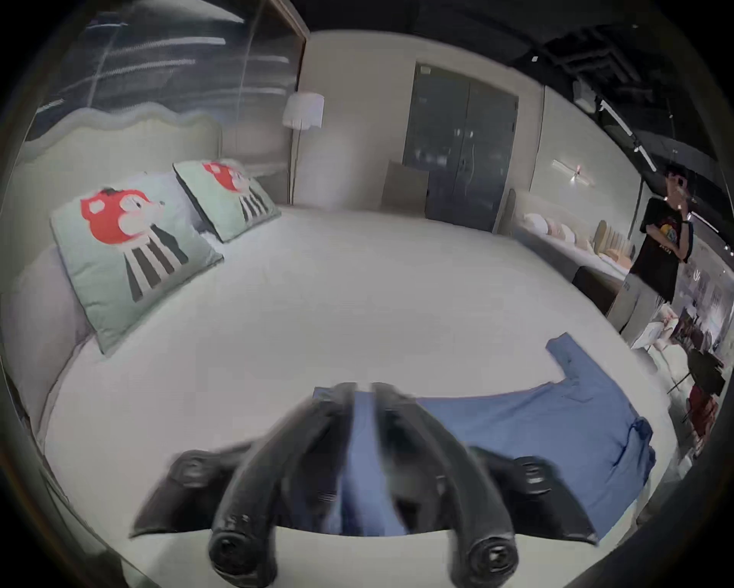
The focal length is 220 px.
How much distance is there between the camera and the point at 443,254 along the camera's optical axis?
73.2 centimetres

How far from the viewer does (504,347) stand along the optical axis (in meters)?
0.361

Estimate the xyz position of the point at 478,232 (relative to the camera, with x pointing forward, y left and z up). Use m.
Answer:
(1.163, -0.662, 0.369)

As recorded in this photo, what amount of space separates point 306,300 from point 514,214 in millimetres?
2968

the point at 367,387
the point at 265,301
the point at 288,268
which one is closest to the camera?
the point at 367,387

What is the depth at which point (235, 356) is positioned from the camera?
0.284 meters

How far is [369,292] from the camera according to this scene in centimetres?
47.2

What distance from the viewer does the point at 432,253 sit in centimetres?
72.7

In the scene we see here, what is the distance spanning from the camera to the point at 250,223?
73.9cm

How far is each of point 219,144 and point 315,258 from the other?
1.178 m

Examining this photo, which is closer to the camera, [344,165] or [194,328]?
[194,328]

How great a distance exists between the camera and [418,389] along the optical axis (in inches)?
10.94

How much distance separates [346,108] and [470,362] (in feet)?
9.222

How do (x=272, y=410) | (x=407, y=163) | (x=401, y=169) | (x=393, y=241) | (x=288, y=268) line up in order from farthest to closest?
(x=407, y=163) > (x=401, y=169) > (x=393, y=241) > (x=288, y=268) > (x=272, y=410)

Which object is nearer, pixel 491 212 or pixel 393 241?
pixel 393 241

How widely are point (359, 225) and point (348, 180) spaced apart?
1.869m

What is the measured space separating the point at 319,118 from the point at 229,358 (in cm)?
211.3

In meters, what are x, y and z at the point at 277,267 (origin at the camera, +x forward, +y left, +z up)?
(0.523, 0.229, 0.066)

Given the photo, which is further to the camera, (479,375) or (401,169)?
(401,169)

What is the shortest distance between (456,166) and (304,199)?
1.967 m

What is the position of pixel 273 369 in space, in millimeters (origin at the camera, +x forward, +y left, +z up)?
(278, 134, -107)

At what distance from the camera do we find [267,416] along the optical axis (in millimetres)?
218

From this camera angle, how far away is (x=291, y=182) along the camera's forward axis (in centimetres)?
231.9
